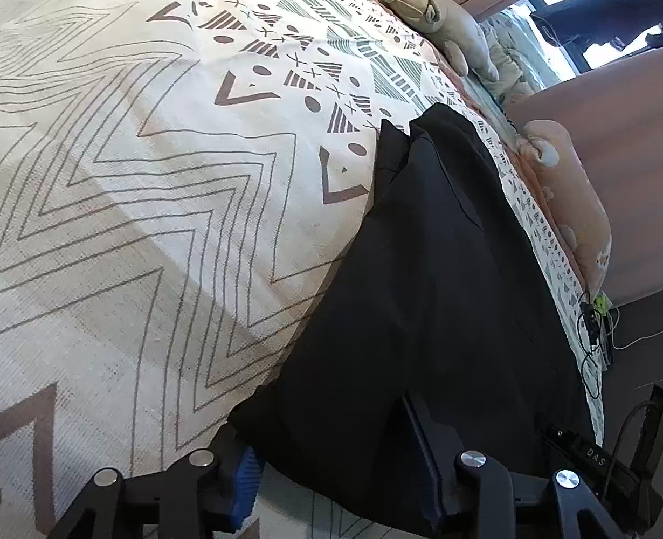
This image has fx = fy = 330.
> what's the real distance the spot at pixel (212, 504) to the spot at pixel (603, 214)
Roughly is fine.
About 1377mm, straight-line.
> For this image, determine the depth of the spot at pixel (235, 152). Roughly is fine.
Looks like 139mm.
> Depth reading at the spot at pixel (351, 451)? Roughly is fine.
About 101mm from the camera.
